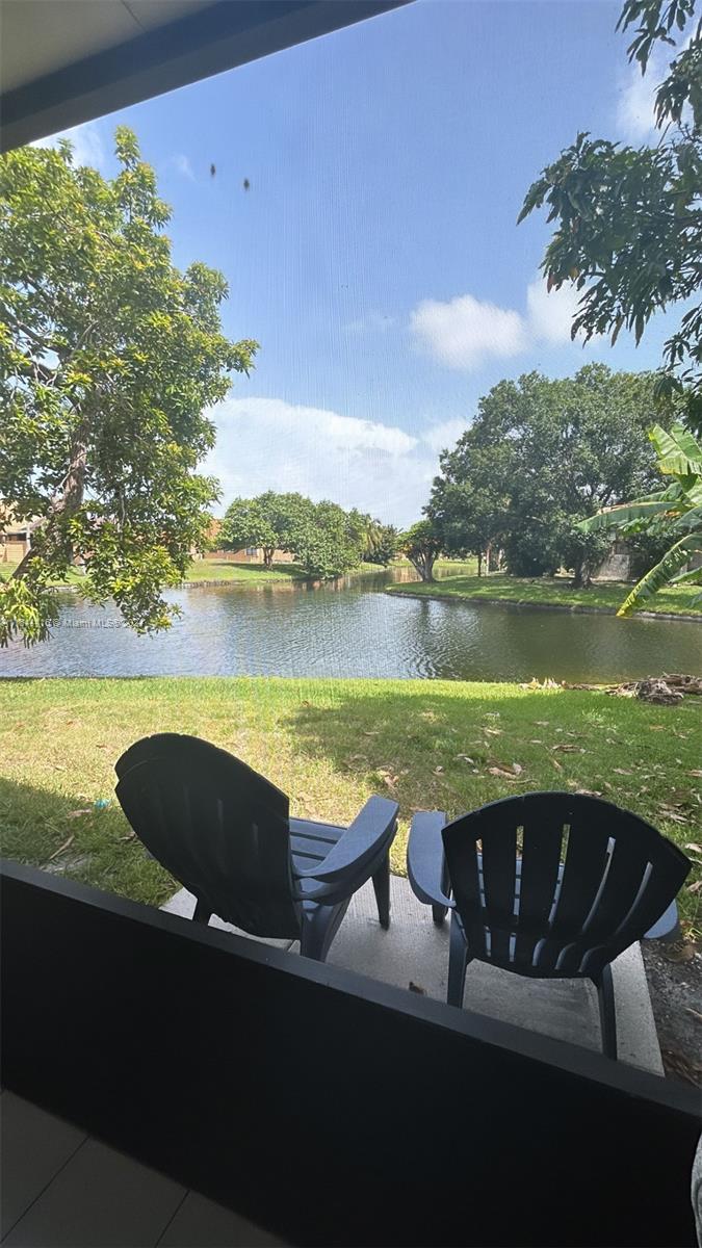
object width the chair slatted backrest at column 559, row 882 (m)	0.57
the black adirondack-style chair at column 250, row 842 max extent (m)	0.83
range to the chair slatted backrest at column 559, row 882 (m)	1.49
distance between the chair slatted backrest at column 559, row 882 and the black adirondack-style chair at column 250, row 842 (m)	0.79
